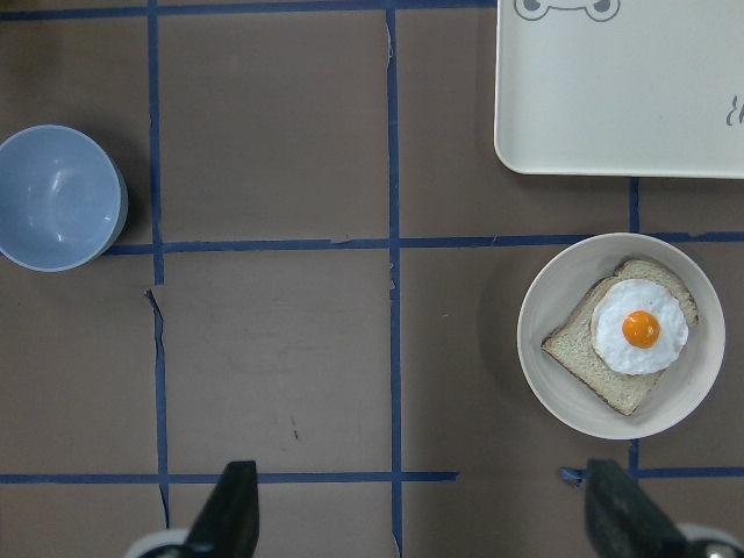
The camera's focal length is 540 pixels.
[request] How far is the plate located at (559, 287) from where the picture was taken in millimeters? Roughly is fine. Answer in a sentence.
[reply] From the lens, the plate located at (559, 287) is about 531 mm away.
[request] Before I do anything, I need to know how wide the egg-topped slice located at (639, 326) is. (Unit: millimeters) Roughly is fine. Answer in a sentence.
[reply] A grasp on the egg-topped slice located at (639, 326) requires a jaw opening of about 92 mm.
